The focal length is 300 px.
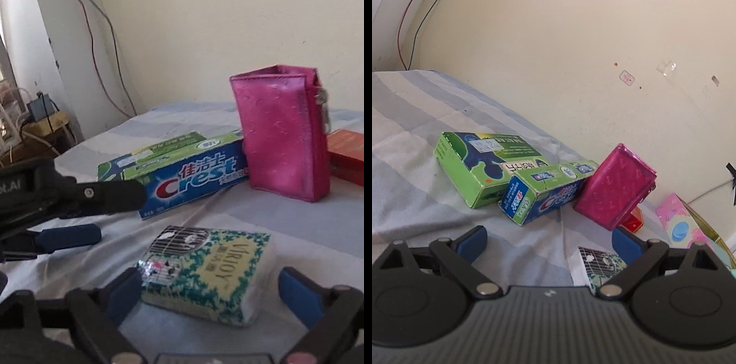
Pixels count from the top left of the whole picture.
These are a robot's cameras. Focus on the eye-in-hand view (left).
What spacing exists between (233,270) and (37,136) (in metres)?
0.669

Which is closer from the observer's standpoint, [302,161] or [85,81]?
[302,161]

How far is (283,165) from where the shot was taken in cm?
21.7

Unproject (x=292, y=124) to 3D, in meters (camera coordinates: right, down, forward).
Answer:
(0.076, -0.041, 0.194)

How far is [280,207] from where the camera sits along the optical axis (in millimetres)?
219

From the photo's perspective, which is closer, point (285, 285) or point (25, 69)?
point (285, 285)

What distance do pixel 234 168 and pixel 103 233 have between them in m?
0.130

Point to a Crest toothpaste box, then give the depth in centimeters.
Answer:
(191,174), 25.3 centimeters

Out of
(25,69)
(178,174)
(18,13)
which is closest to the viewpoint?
(178,174)

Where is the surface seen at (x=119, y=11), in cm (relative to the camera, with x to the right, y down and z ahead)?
(-15.8, -41.0, 61.7)

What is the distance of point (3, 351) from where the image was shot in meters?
0.051

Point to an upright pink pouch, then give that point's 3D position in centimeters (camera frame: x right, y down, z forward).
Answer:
[282,134], at (7.2, -3.6, 20.5)

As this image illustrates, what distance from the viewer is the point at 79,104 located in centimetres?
70.7

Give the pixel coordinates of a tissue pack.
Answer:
(210,281)

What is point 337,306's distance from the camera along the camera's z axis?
0.073 m

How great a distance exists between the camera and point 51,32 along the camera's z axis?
606 millimetres

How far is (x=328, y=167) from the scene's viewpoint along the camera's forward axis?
0.200 meters

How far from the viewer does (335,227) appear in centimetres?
17.9

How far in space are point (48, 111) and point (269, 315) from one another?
70.1 cm

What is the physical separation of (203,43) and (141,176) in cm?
38.5
